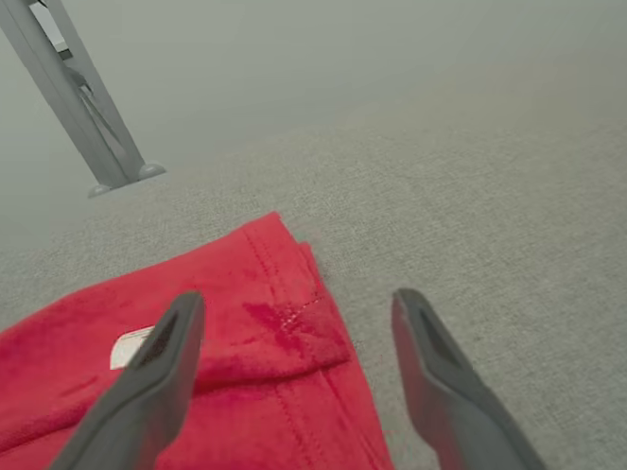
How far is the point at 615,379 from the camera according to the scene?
14.1 cm

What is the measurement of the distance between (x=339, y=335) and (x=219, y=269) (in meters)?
0.064

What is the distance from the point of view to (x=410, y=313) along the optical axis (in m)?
0.095

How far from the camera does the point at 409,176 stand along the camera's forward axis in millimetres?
255

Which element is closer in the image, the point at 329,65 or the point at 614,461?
the point at 614,461

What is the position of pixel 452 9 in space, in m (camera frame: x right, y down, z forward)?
(0.178, -0.291, 0.628)

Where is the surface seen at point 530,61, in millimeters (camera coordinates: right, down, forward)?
(155, -124, 349)

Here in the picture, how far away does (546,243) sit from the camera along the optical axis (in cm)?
19.4

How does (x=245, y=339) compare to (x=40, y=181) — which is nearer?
(x=245, y=339)

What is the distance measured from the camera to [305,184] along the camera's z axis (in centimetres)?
27.3

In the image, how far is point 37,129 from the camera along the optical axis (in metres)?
0.588

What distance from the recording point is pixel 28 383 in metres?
0.169

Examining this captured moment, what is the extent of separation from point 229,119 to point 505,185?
488 millimetres

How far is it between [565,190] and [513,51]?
53.9 cm

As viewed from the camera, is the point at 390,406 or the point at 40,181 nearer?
the point at 390,406

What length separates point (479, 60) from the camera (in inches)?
26.59

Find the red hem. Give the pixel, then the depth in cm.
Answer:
(323, 463), 13.1 cm

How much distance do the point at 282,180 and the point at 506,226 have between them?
0.435 ft
